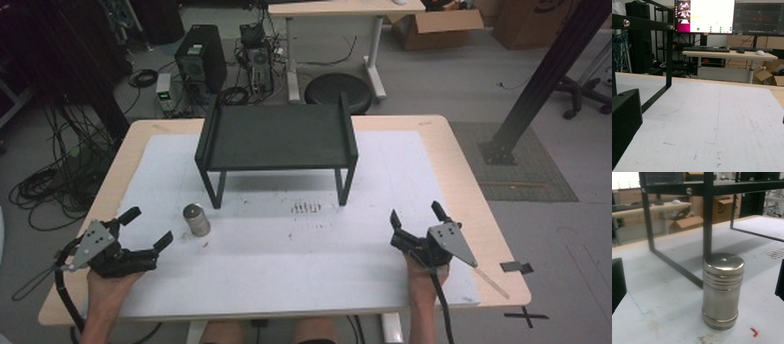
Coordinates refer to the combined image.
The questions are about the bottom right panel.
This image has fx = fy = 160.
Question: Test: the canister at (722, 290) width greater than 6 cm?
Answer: no

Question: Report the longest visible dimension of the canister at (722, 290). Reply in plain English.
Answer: The estimate for the length of the canister at (722, 290) is 8.5 cm.

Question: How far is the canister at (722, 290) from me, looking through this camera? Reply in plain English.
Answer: Looking through the camera, the canister at (722, 290) is about 15.1 cm away.

